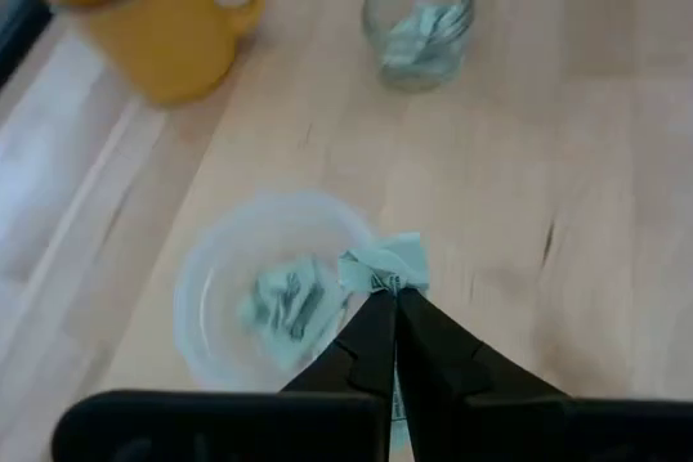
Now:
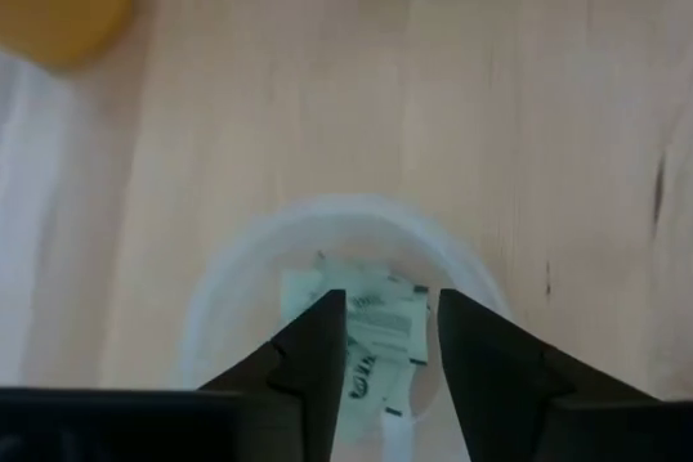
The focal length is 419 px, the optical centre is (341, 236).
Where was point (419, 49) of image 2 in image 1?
[408, 134]
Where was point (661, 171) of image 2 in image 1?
[552, 230]
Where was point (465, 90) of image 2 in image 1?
[434, 163]
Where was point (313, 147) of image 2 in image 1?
[327, 182]
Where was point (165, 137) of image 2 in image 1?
[224, 160]
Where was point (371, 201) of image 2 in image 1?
[360, 222]
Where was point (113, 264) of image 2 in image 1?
[164, 238]
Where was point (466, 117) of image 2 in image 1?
[432, 179]
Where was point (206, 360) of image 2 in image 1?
[217, 315]
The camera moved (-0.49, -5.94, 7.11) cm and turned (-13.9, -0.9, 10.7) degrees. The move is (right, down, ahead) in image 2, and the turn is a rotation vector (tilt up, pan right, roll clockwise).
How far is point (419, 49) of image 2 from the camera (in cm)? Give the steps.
Same point in image 1: (408, 134)
Lens distortion: small
Corrected for the turn = (408, 134) rotated by (13.9, 0.9, -10.7) degrees = (389, 4)
Disparity in y = 4 - 49 = -45 px
Pixels from centre = 4 - 236 = -232 px
Depth = (focal length * move down - pixels from centre * move ahead) / disparity = (419 * (-5.94) - (-232) * 7.11) / (-45) = (-2488.86 - (-1649.52)) / (-45) = -839.34 / (-45) = 18.7 cm
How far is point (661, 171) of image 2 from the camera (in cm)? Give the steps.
Same point in image 1: (552, 230)
Lens distortion: small
Corrected for the turn = (552, 230) rotated by (13.9, 0.9, -10.7) degrees = (555, 83)
Disparity in x = 555 - 661 = -106 px
Pixels from centre = 555 - 341 = 214 px
Depth = (focal length * move right - pixels from centre * move ahead) / disparity = (419 * (-0.49) - 214 * 7.11) / (-106) = (-205.31 - 1521.54) / (-106) = -1726.85 / (-106) = 16.3 cm
